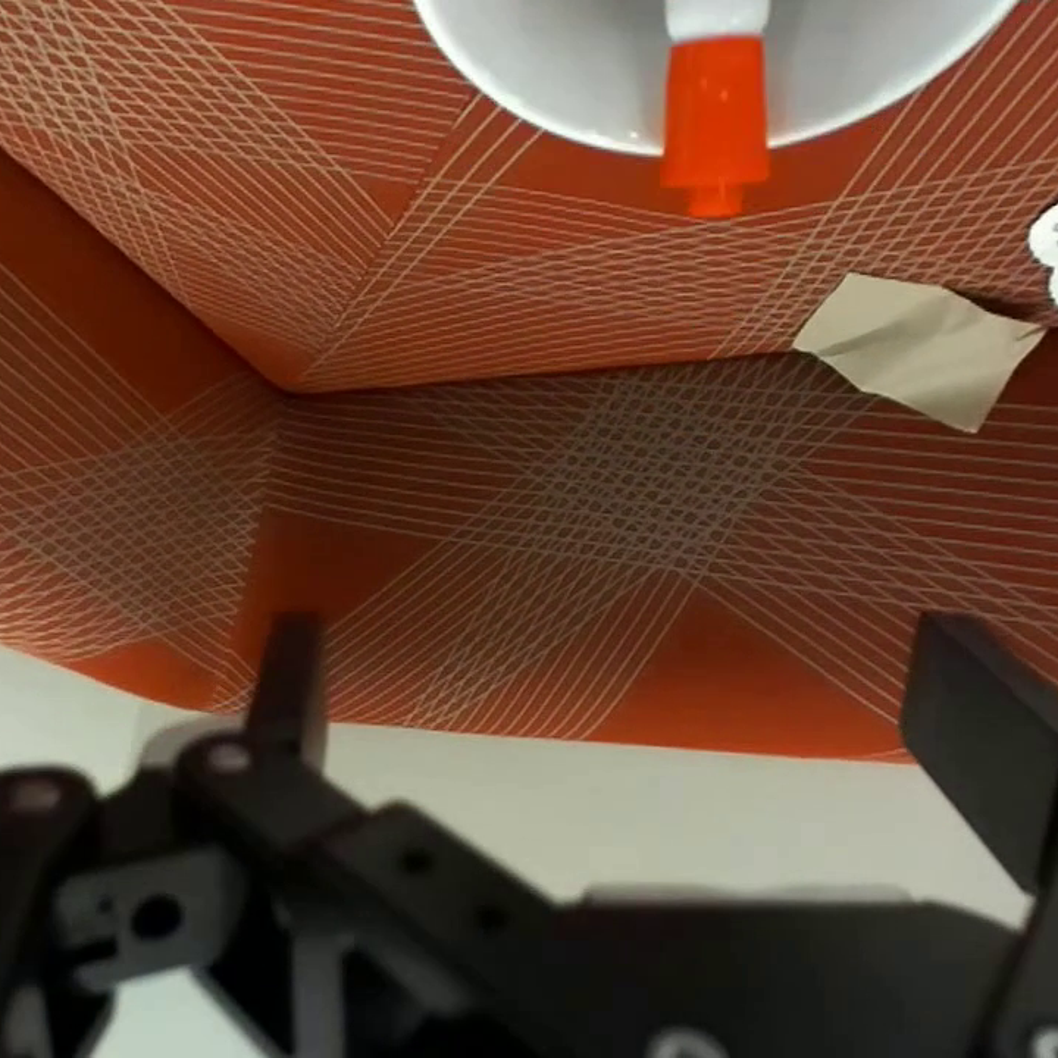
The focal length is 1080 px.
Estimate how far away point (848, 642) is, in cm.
89.5
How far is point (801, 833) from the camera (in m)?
0.959
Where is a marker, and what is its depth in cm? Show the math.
Position in the image: (714, 109)
Edge pixels: (664, 108), (766, 108)
Size in the image = 766 − 664 = 102 px
Physical size ≈ 1.9 cm
Distance = focal length × physical size ÷ size in the image = 1080 × 1.9 ÷ 102 = 20.1 cm
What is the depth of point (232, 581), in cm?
115.1
